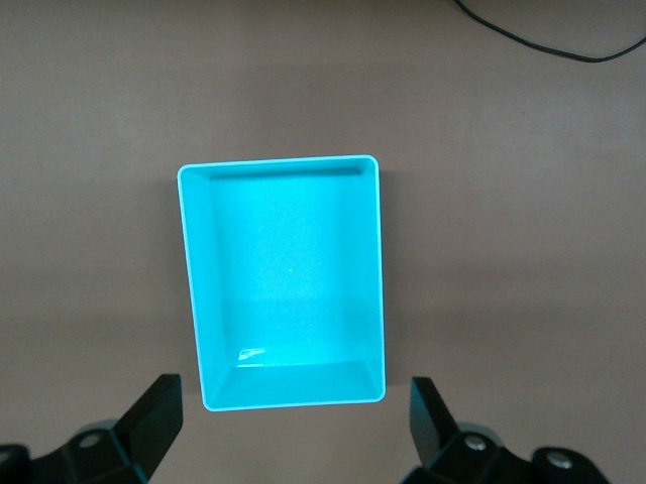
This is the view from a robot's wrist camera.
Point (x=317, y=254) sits 58.1 centimetres from the camera.
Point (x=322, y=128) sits 55.4 centimetres from the camera.
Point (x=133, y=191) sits 56.3 centimetres from the camera.
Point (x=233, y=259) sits 58.0 centimetres from the camera.
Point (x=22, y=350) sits 59.6 centimetres from the camera.
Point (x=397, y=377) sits 61.2 centimetres from the camera.
